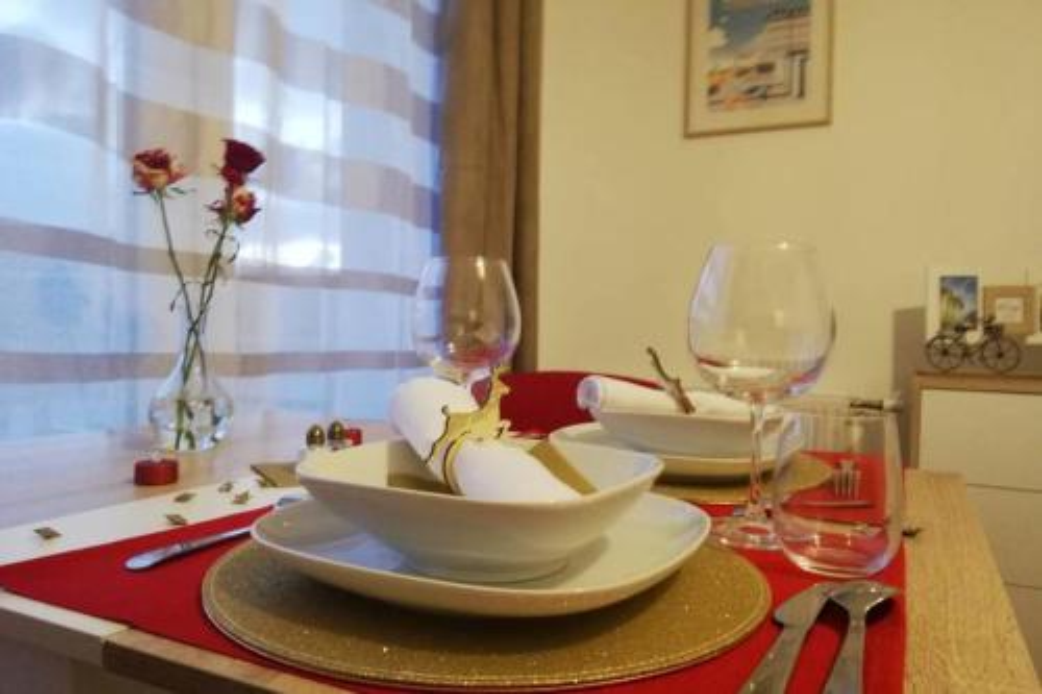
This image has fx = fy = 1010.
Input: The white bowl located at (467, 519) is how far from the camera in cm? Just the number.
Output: 52.2
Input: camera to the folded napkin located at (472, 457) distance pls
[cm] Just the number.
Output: 59.8
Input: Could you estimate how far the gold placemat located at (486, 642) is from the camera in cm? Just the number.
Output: 53.0
